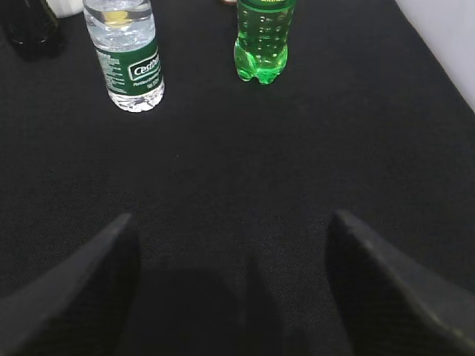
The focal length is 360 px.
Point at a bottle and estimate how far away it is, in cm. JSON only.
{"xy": [121, 25], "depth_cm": 29.1}
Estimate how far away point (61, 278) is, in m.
0.081
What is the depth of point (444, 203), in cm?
31.8
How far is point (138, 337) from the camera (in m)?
0.245
